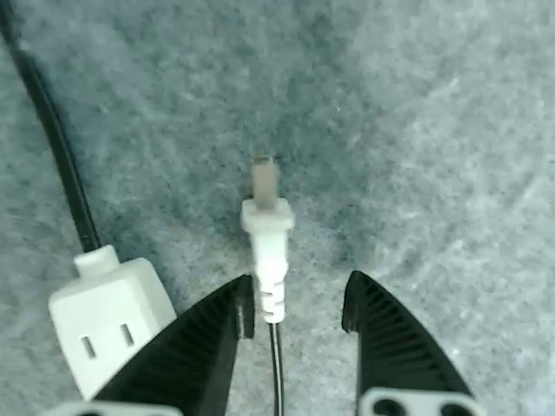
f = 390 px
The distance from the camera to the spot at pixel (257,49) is 12.0 centimetres.
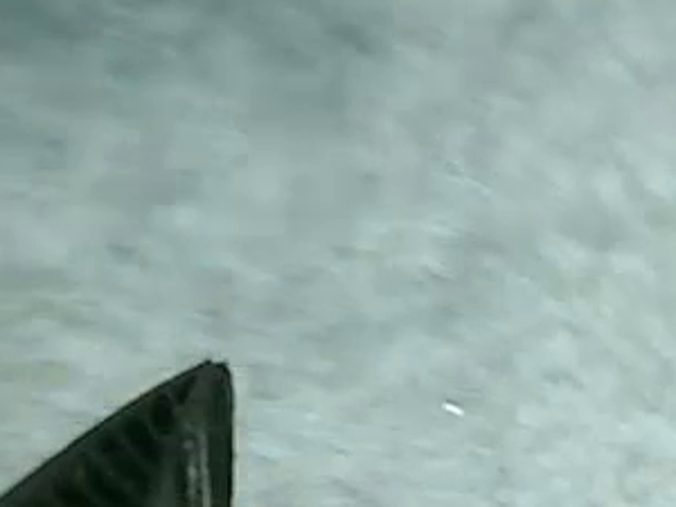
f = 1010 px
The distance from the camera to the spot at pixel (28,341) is 18.4 centimetres.
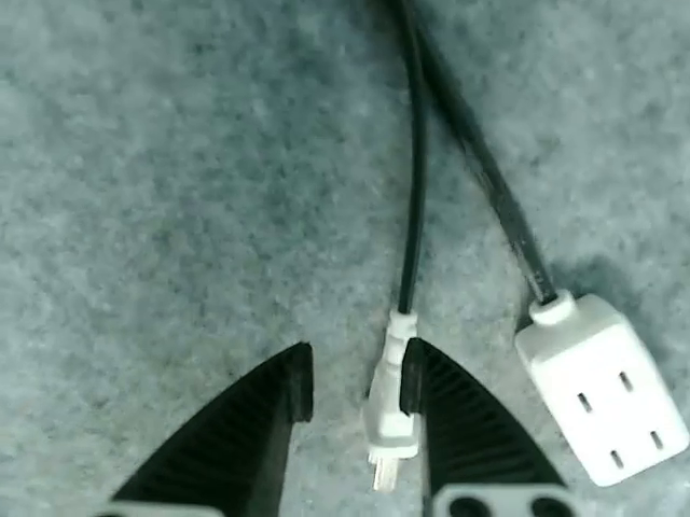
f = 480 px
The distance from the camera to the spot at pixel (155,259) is 13.2 centimetres.
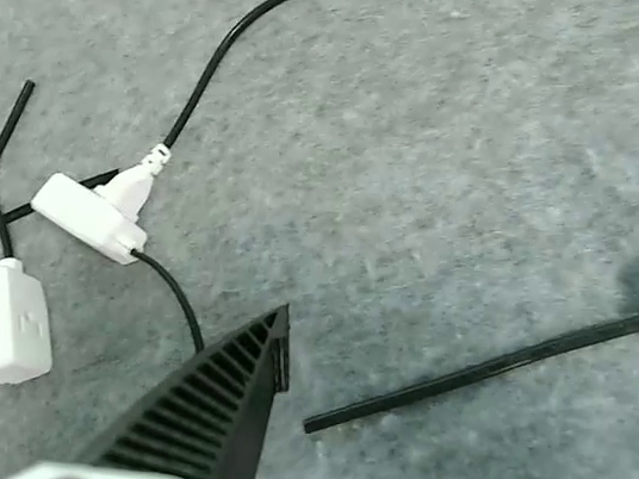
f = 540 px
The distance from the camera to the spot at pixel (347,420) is 20.0 centimetres.
